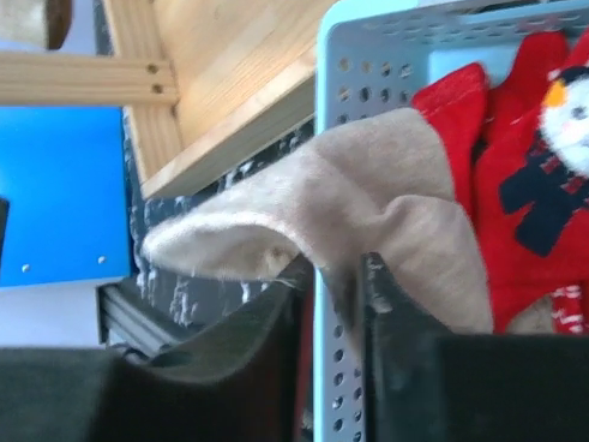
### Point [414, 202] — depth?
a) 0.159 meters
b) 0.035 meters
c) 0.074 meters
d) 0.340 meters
a) 0.159 meters

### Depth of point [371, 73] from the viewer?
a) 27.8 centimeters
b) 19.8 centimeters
a) 27.8 centimeters

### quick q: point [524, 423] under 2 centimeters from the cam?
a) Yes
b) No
b) No

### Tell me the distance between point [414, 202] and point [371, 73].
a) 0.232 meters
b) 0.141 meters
b) 0.141 meters

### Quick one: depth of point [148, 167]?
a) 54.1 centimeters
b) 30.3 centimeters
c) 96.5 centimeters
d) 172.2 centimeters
a) 54.1 centimeters

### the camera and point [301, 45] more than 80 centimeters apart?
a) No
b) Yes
a) No

